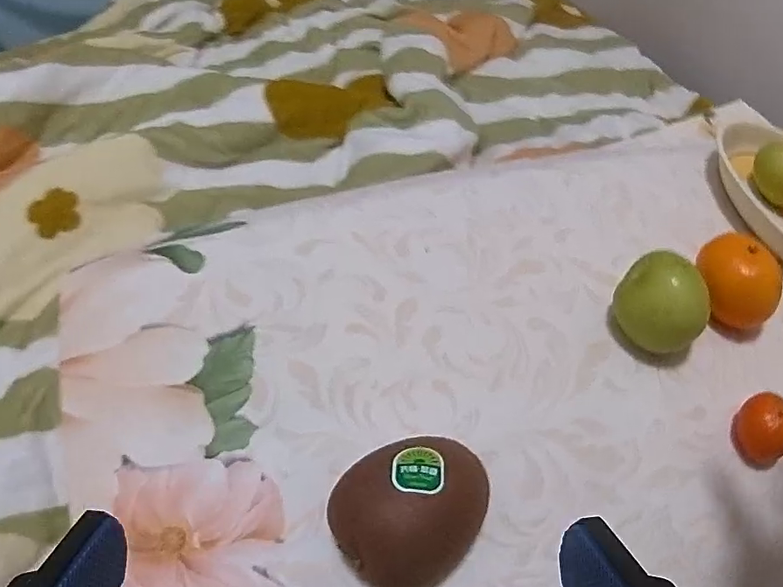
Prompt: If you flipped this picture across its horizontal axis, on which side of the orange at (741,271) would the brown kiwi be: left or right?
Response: Left.

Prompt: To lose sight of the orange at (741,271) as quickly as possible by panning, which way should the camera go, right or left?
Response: Left.

